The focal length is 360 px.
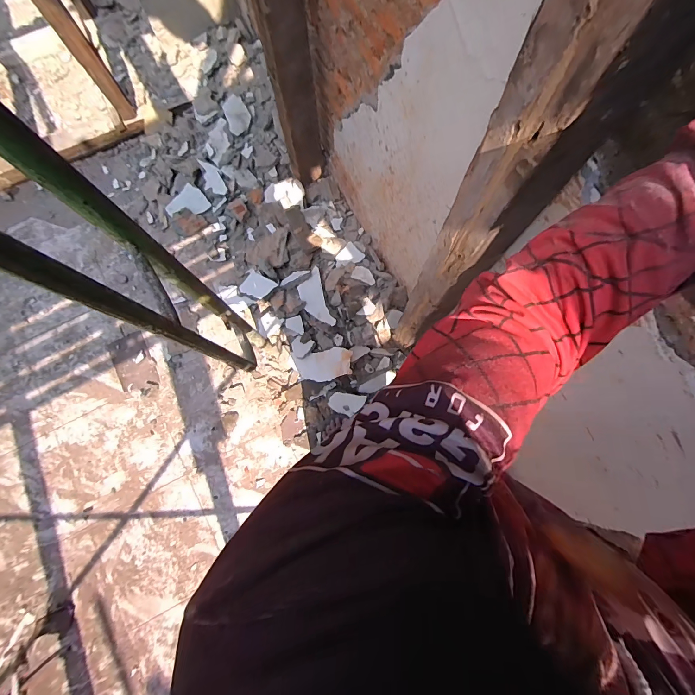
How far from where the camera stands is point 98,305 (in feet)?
1.108

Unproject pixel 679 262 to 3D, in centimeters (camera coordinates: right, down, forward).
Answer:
(20.8, -5.3, 22.2)

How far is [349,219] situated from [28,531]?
1592 millimetres

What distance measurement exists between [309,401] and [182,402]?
492 mm

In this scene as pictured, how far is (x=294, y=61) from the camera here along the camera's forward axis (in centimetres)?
100.8

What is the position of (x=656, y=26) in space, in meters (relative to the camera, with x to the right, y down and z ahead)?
(0.215, -0.223, 0.248)

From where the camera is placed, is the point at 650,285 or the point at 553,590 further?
the point at 650,285

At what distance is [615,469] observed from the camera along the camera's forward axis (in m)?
0.692

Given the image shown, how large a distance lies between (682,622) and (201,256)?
1650mm

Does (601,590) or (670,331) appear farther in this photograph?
(670,331)

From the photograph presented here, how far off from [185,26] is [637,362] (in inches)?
83.60

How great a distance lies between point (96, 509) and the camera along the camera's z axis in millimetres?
1251

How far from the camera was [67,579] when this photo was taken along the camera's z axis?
3.836 feet

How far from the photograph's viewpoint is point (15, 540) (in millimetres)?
1202

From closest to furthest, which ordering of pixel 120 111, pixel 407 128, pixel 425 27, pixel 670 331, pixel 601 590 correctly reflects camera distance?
pixel 601 590
pixel 670 331
pixel 425 27
pixel 407 128
pixel 120 111

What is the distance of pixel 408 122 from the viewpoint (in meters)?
0.793

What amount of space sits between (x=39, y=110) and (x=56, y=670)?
2.241 m

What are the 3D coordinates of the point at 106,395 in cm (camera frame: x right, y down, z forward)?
(-93.0, 18.5, 137.5)

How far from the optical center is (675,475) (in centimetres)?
56.8

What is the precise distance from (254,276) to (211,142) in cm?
68.2

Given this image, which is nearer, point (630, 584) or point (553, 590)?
point (553, 590)

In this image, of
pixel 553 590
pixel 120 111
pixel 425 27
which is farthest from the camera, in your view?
pixel 120 111

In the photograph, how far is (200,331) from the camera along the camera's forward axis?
1.431 m
